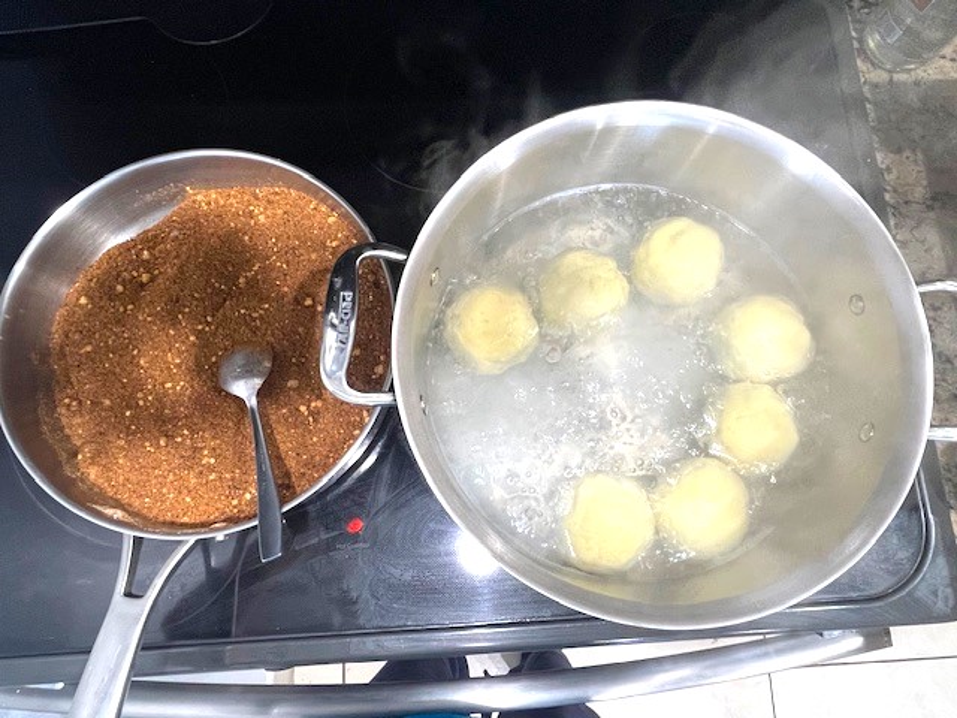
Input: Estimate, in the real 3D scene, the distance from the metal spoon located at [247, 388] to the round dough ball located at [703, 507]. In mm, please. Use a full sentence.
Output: The distance from the metal spoon located at [247, 388] to the round dough ball located at [703, 507] is 306 mm.
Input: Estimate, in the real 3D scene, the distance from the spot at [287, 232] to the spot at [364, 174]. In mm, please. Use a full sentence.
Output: The distance from the spot at [287, 232] to the spot at [364, 174] is 86 mm.
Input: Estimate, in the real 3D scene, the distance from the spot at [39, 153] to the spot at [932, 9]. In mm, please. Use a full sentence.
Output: The distance from the spot at [39, 153] to the spot at [932, 9] is 716 mm.
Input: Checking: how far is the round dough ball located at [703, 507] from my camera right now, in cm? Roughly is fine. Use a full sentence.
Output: The round dough ball located at [703, 507] is at a depth of 63 cm.
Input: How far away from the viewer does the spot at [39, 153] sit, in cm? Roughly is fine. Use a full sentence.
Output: The camera sees the spot at [39, 153] at a depth of 75 cm.
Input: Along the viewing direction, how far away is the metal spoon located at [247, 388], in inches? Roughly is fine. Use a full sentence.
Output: Looking through the camera, the metal spoon located at [247, 388] is about 25 in away.
